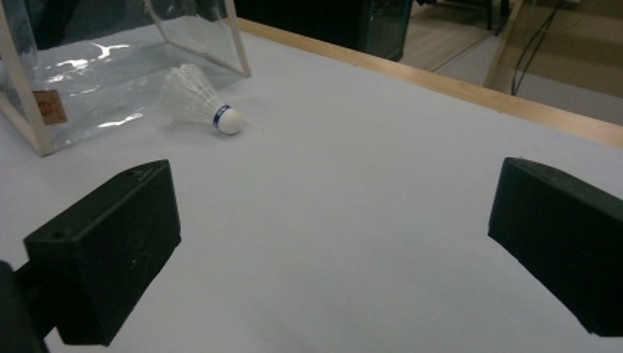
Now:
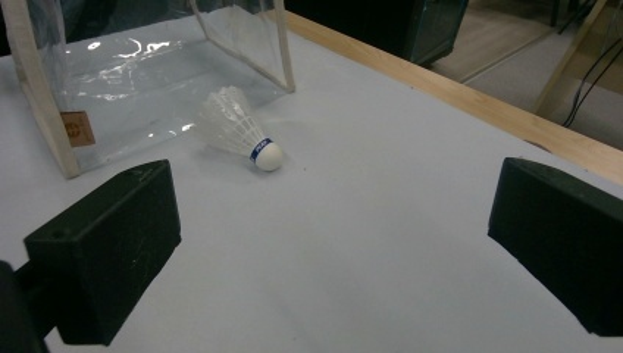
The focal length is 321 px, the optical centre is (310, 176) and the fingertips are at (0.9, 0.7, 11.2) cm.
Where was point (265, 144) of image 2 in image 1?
[225, 110]
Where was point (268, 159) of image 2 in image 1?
[229, 123]
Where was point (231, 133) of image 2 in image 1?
[193, 102]
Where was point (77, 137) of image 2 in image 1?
[49, 115]
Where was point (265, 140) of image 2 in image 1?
[224, 106]
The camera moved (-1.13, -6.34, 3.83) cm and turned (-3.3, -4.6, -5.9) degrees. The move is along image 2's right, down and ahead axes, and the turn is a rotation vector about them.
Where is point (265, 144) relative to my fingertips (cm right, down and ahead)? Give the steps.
Same point in image 1: (225, 110)
Lens distortion: small
Without the rotation = (225, 110) rotated by (3.3, 4.6, 5.9) degrees = (259, 85)
Parallax in y = 85 - 144 = -59 px
Pixels from centre = 85 - 176 = -91 px
Depth = (focal length × move down - pixels from centre × move ahead) / parallax = (321 × (-6.34) - (-91) × 3.83) / (-59) = (-2035.14 - (-348.53)) / (-59) = -1686.61 / (-59) = 28.6 cm
Right of the camera = (x - centre x) × depth / focal length = (265 - 310) × 28.6 / 321 = -4.0 cm
Down from the camera = (y - centre y) × depth / focal length = (144 - 176) × 28.6 / 321 = -2.9 cm
Offset = (right, down, depth) - fingertips = (-4.0, -2.9, 28.6) - (0.9, 0.7, 11.2) = (-4.9, -3.6, 17.4) cm
Between the fingers? no
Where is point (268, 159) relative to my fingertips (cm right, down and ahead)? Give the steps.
Same point in image 1: (229, 123)
Lens distortion: small
Without the rotation = (229, 123) rotated by (3.3, 4.6, 5.9) degrees = (262, 98)
Parallax in y = 98 - 159 = -61 px
Pixels from centre = 98 - 176 = -78 px
Depth = (focal length × move down - pixels from centre × move ahead) / parallax = (321 × (-6.34) - (-78) × 3.83) / (-61) = (-2035.14 - (-298.74)) / (-61) = -1736.4 / (-61) = 28.5 cm
Right of the camera = (x - centre x) × depth / focal length = (268 - 310) × 28.5 / 321 = -3.7 cm
Down from the camera = (y - centre y) × depth / focal length = (159 - 176) × 28.5 / 321 = -1.5 cm
Offset = (right, down, depth) - fingertips = (-3.7, -1.5, 28.5) - (0.9, 0.7, 11.2) = (-4.6, -2.2, 17.3) cm
Between the fingers? no
